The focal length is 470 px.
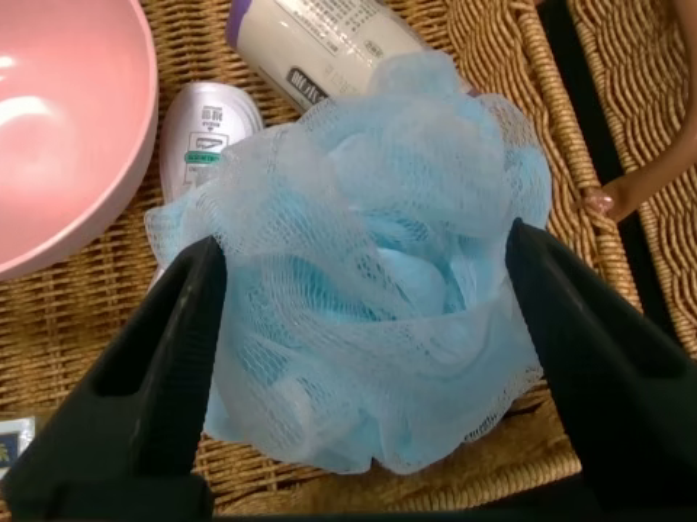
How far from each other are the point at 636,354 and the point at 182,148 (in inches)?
7.29

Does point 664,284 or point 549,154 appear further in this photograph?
point 664,284

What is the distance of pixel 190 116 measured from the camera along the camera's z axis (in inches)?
8.19

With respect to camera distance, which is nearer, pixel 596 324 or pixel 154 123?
pixel 596 324

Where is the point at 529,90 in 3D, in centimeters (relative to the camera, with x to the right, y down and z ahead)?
(8.3, -7.8, 21.8)

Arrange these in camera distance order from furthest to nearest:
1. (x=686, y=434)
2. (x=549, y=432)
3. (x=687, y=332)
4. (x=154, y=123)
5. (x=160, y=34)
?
1. (x=687, y=332)
2. (x=160, y=34)
3. (x=549, y=432)
4. (x=154, y=123)
5. (x=686, y=434)

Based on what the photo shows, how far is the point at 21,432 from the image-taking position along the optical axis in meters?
0.146

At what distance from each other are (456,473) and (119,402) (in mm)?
150

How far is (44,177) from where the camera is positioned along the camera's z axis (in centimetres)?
21.5

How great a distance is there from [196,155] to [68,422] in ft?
0.505

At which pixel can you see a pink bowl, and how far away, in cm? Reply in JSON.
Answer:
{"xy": [3, 131], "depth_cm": 21.3}

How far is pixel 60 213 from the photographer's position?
0.210 meters

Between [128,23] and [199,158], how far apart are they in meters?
0.068

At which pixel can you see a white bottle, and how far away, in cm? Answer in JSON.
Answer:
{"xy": [202, 131], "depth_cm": 20.6}

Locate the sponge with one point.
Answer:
[366, 313]

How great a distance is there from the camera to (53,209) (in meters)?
0.211

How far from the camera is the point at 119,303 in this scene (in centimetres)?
21.5

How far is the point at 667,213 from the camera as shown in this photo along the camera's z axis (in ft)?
0.851

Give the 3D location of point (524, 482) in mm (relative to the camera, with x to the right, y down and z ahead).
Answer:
(64, 81, 174)

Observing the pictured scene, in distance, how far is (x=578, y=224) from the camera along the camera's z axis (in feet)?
0.674
